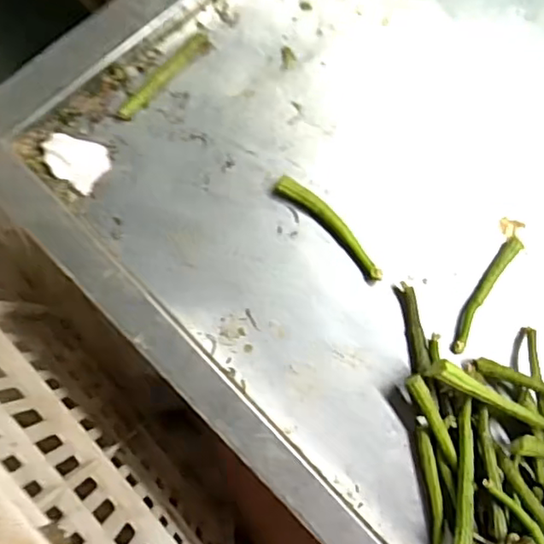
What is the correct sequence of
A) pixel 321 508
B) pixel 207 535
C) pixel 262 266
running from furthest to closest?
1. pixel 207 535
2. pixel 262 266
3. pixel 321 508

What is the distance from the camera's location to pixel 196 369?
10.72 inches

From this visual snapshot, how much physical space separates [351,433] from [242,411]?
0.06 m

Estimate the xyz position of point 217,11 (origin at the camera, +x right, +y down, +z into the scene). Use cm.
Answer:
(-2.6, -12.8, 30.9)

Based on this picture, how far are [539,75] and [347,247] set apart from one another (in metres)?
0.15

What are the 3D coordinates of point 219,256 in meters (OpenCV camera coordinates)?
(-0.024, -0.007, 0.290)

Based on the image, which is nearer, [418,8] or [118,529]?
[118,529]

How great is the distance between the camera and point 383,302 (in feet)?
0.96

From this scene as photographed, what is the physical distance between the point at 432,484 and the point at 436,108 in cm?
19.1

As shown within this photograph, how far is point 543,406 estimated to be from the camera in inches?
10.86

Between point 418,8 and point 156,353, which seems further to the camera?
point 418,8

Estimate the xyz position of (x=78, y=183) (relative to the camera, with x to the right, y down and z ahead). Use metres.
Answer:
(-0.086, -0.039, 0.287)

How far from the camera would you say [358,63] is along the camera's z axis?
309 mm

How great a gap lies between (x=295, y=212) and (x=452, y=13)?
0.14 m

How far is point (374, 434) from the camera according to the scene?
284 mm

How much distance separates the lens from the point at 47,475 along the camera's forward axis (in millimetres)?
252

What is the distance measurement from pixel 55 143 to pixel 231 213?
3.28 inches

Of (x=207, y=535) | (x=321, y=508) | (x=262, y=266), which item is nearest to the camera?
(x=321, y=508)

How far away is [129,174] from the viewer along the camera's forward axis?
291mm

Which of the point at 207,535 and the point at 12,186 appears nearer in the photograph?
the point at 12,186

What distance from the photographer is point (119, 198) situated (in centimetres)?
28.9

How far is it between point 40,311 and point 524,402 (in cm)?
29.5

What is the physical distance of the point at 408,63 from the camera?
31.3cm
